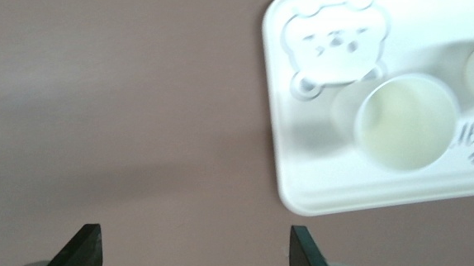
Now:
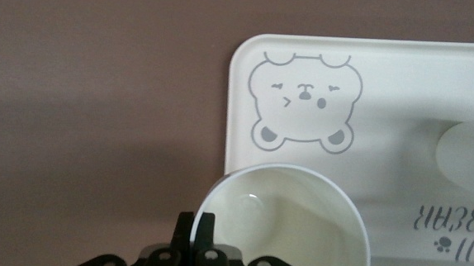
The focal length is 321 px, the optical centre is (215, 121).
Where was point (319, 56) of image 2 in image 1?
[345, 2]
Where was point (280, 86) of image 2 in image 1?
[312, 37]
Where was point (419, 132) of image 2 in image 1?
[447, 58]
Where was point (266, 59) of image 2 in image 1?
[295, 14]
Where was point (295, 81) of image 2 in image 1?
[325, 30]
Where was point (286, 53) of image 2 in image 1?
[314, 4]
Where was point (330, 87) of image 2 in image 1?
[359, 30]
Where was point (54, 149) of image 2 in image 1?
[110, 134]
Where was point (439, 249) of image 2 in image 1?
[473, 161]
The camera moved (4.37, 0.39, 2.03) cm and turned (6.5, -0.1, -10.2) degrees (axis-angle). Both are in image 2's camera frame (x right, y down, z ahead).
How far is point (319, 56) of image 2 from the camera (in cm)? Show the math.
In image 1: (345, 2)
Lens distortion: small
With the camera's turn undone = (345, 2) rotated by (-6.5, 0.1, 10.2) degrees = (357, 65)
Parallax in x = 357 - 319 = 38 px
Pixels from centre = 357 - 215 = 142 px
Depth = (focal length · move right - pixels from centre · move ahead) / parallax = (321 · 4.37 - 142 · 2.03) / 38 = (1402.77 - 288.26) / 38 = 1114.51 / 38 = 29.3 cm
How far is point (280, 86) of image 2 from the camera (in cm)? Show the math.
In image 1: (312, 37)
Lens distortion: small
With the camera's turn undone = (312, 37) rotated by (-6.5, 0.1, 10.2) degrees = (321, 93)
Parallax in x = 321 - 280 = 41 px
Pixels from centre = 321 - 215 = 106 px
Depth = (focal length · move right - pixels from centre · move ahead) / parallax = (321 · 4.37 - 106 · 2.03) / 41 = (1402.77 - 215.18) / 41 = 1187.59 / 41 = 29.0 cm
